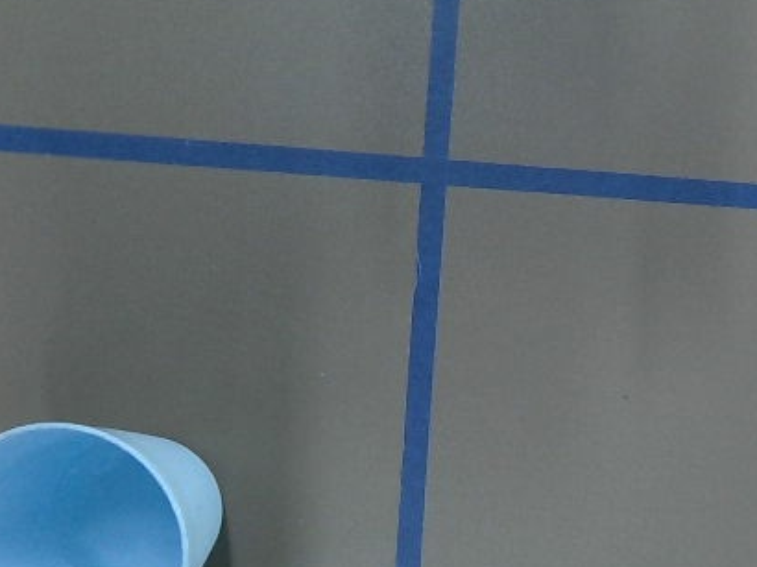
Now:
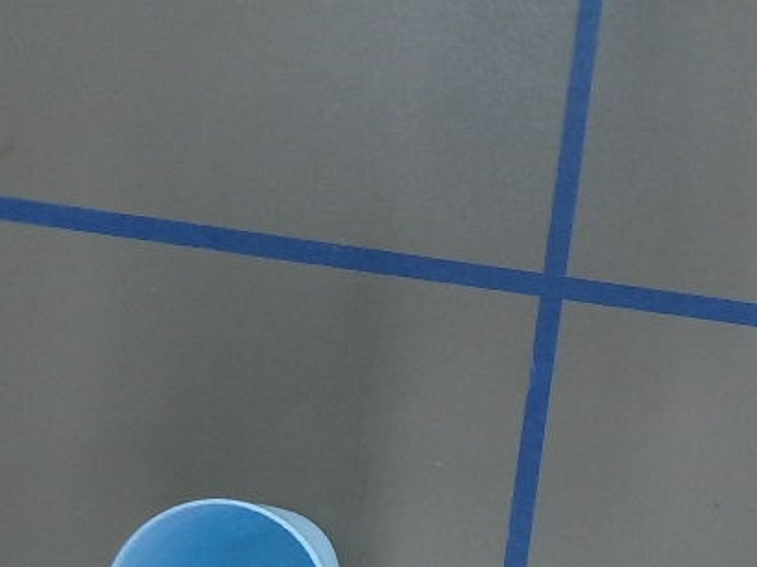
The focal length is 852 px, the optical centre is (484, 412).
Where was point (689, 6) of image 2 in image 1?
out of view
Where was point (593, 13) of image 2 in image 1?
out of view
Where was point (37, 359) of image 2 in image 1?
out of view
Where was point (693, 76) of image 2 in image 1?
out of view
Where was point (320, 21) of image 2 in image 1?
out of view
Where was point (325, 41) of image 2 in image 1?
out of view
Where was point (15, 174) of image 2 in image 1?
out of view
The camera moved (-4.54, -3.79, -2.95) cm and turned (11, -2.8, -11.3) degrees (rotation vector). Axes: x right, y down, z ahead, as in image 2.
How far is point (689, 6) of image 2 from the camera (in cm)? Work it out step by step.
Match in image 1: out of view, so can't triangulate
Depth ≈ 41.0 cm
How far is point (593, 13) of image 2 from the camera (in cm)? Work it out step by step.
Match in image 1: out of view, so can't triangulate
Depth ≈ 40.8 cm
